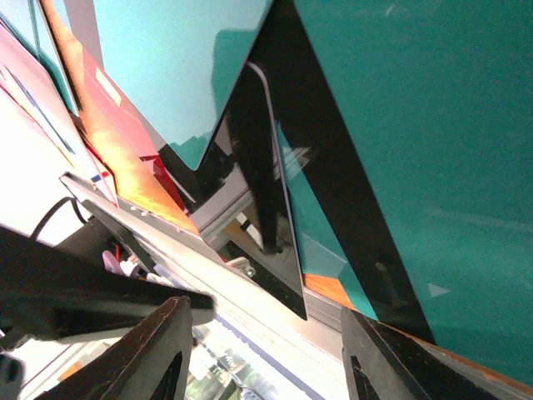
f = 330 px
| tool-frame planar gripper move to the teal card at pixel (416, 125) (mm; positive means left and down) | [-16, -64] |
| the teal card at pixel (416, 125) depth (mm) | 35 |
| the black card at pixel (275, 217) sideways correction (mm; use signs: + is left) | -2 |
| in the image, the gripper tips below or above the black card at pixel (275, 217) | below |
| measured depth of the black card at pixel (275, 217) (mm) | 73 |
